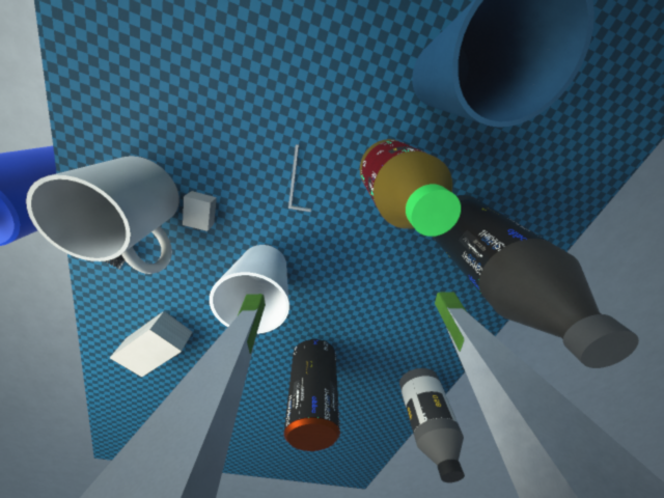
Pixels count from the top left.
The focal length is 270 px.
Could you estimate how far the block seen at <198, 211> is from the camera? I need it in centimeters. Answer in JSON.
Answer: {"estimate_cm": 28.1}
Okay, how far behind the spot at <333, 125> does the cup seen at <239, 286> sit? I need it in centimeters. Answer in JSON.
Answer: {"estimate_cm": 5.1}
Need the closer of the mug seen at <97, 219> and the bottle seen at <410, 187> to the camera. Answer in JSON.
Answer: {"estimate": "bottle"}
